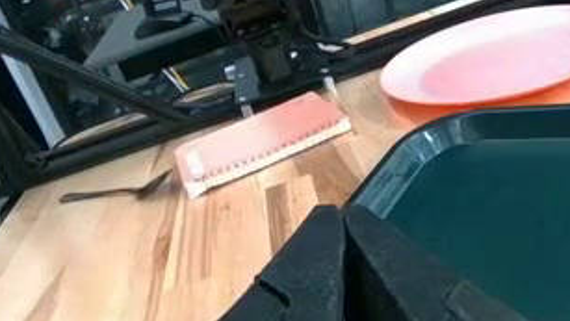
between the spot at (264, 203) and the spot at (253, 67) which is further from camera
[a] the spot at (264, 203)
[b] the spot at (253, 67)
[b] the spot at (253, 67)
depth of the spot at (93, 6)
[a] 307.2 centimeters
[b] 2517.5 centimeters
[c] 1248.7 centimeters
[d] 619.4 centimeters
[a] 307.2 centimeters
What depth does the camera see the spot at (401, 205) at?
[a] 45.5 centimeters
[b] 66.6 centimeters
[a] 45.5 centimeters
How far away does the spot at (403, 45) sit from the point where this was shot?
[a] 117.0 centimeters
[b] 76.7 centimeters
[c] 178.6 centimeters
[b] 76.7 centimeters
